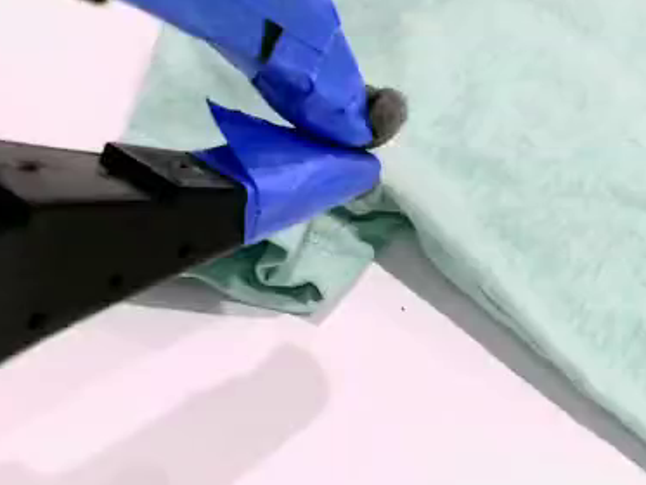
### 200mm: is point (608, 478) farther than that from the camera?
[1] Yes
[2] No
[2]

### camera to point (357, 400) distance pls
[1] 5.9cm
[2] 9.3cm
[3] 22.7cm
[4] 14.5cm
[4]

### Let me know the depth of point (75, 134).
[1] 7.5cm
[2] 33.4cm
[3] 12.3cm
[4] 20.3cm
[4]

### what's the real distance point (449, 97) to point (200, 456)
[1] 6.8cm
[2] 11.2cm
[2]

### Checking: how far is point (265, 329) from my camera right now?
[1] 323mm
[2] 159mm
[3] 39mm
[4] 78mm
[2]

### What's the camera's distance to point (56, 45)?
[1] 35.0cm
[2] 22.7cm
[2]

